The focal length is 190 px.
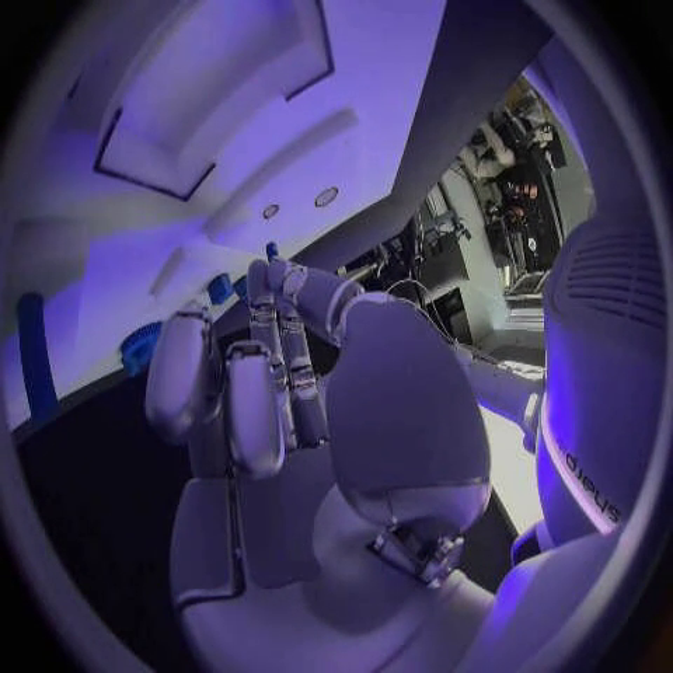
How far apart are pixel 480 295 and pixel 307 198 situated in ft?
12.093

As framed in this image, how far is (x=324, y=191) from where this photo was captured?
0.138 m

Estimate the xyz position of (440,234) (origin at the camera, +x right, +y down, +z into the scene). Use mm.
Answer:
(898, -668, 1312)

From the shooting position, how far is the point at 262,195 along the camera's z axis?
10.1cm

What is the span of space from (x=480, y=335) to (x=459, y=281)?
240.7 cm

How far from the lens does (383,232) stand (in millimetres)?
439

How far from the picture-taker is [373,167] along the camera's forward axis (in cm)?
14.1

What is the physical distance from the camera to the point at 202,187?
2.77 inches

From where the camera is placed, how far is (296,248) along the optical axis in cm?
23.7

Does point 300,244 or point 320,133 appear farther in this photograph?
point 300,244

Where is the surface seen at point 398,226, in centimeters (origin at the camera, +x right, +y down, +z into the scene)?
(19.3, -25.3, 48.7)

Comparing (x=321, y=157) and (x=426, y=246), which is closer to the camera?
(x=321, y=157)

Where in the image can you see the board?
(167,184)

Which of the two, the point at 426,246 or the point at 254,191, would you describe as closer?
the point at 254,191

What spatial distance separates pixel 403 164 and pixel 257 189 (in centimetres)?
15.9

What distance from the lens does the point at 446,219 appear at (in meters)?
1.175

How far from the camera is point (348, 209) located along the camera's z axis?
203mm

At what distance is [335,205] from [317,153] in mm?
84
